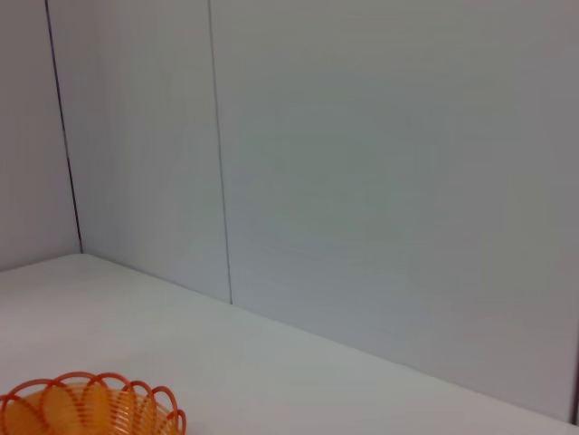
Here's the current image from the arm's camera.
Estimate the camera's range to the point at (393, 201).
47.5 centimetres

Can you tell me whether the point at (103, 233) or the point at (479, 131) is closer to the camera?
the point at (479, 131)

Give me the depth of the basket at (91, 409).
40.2 centimetres

